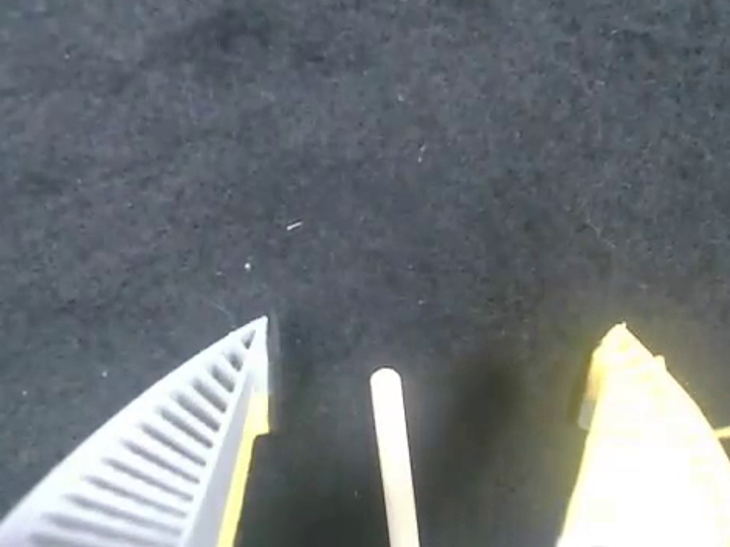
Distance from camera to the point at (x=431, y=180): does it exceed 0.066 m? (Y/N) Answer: Y
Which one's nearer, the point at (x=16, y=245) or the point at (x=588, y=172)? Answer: the point at (x=16, y=245)
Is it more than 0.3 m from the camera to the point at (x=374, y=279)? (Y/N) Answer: N
